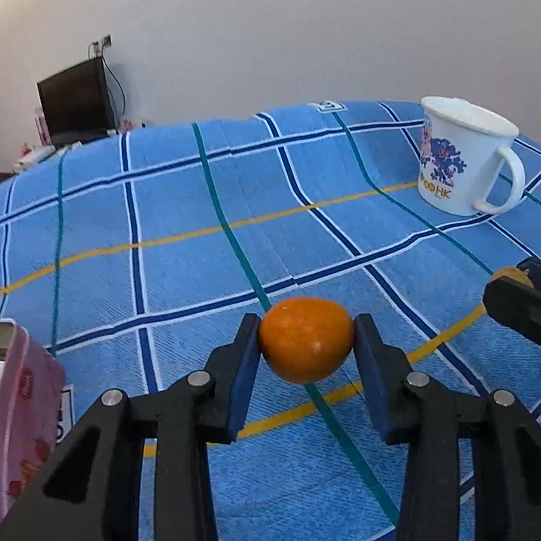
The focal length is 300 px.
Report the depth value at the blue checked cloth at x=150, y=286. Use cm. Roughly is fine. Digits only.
18
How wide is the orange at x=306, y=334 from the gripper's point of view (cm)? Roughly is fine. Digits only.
4
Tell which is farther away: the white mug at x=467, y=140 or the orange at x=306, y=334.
white mug
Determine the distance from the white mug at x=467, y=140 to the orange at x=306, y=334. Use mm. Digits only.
209
